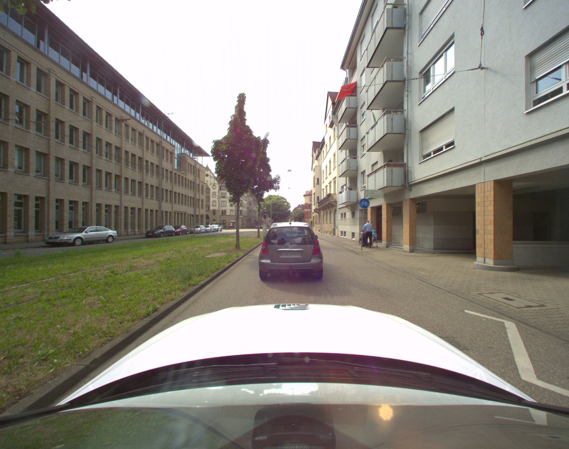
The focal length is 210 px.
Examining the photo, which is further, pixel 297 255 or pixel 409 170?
pixel 409 170

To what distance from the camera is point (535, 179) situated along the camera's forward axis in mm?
6817

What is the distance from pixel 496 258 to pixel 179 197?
1655 inches

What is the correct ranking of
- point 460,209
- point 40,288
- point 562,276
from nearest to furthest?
point 40,288, point 562,276, point 460,209

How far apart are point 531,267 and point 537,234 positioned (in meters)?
7.81

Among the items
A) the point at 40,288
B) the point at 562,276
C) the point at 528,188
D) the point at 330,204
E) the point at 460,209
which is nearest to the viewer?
the point at 40,288

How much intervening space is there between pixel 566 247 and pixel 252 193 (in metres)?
18.9

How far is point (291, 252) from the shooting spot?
556 centimetres

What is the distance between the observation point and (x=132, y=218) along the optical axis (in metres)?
27.5

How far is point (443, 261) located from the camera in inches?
324

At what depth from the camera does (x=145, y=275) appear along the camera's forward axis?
6233mm

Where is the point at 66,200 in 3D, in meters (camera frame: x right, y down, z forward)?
(-19.78, -2.04, 18.94)

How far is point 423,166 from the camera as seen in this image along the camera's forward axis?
999 cm

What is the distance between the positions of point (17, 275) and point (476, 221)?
1391cm

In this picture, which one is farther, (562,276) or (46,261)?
(46,261)

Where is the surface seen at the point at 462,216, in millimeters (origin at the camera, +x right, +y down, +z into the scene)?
(9134, -370, 11182)

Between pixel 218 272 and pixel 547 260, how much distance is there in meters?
10.3

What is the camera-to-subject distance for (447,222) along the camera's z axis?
1118 cm

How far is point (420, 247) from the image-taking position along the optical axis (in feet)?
40.0

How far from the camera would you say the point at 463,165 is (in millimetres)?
7546

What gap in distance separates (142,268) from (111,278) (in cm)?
156

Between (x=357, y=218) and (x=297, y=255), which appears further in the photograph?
(x=357, y=218)

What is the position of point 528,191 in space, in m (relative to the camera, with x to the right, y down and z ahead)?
(11.41, -1.51, 10.13)
